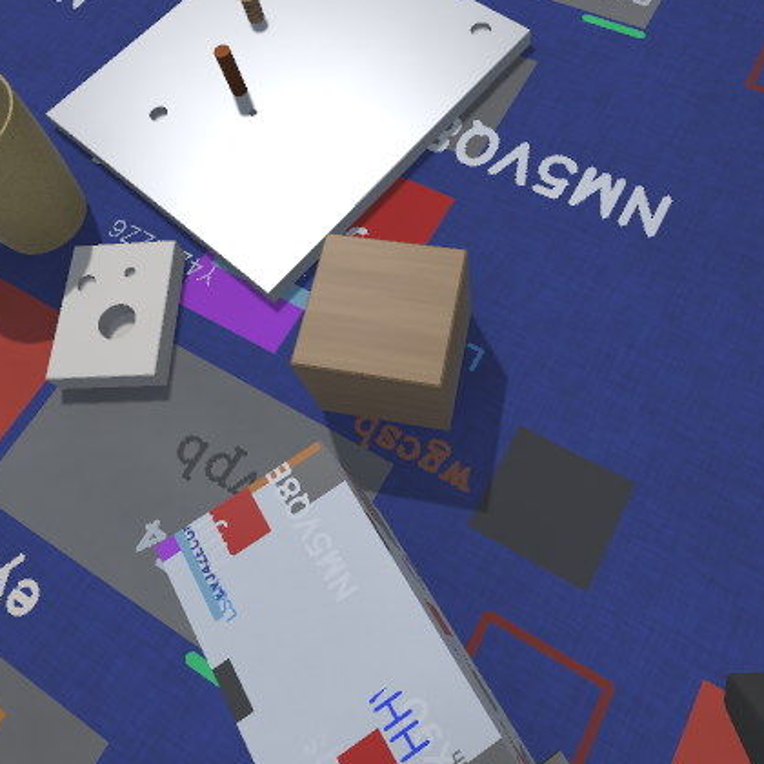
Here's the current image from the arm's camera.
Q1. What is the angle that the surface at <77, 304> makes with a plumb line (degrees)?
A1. 90°

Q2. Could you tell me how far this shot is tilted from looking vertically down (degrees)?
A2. 21°

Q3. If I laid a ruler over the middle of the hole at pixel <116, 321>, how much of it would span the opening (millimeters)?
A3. 17 mm

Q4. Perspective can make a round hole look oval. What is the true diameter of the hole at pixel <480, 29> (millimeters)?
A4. 11 mm

